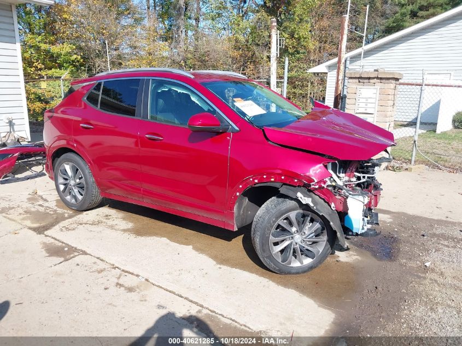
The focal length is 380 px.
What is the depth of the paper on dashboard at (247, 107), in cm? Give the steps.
Opposite edges: (233, 99), (265, 112)
Real span ≈ 37.2 cm
Span in pixels = √((265 - 233)² + (112 - 99)²) = 35 px
Depth = focal length · real span / span in pixels = 380 · 37.2 / 35 = 403.9 cm
